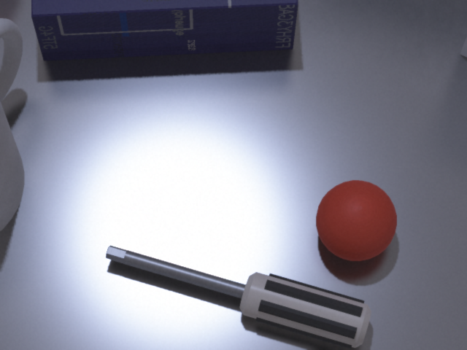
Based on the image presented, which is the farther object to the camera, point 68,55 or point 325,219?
point 68,55

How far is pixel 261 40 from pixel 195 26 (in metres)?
0.043

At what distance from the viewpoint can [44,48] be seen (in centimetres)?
81.2

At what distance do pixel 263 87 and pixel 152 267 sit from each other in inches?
4.96

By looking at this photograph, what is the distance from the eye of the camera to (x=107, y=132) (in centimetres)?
81.4

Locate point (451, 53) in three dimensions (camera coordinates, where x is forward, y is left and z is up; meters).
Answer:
(0.832, -0.124, 0.069)

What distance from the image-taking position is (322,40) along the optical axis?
0.834 metres

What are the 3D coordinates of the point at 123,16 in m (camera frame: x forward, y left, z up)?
(0.779, 0.058, 0.084)

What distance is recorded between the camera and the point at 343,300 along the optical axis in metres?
0.762

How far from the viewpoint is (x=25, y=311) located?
0.780 m

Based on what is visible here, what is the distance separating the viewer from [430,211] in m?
0.801

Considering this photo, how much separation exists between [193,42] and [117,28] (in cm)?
4.6

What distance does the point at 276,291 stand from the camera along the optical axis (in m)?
0.759

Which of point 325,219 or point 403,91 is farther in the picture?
point 403,91

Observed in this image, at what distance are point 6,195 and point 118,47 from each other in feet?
0.360

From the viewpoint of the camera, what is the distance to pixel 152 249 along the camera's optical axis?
0.792 m

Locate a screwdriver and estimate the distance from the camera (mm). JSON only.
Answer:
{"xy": [273, 300], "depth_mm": 758}
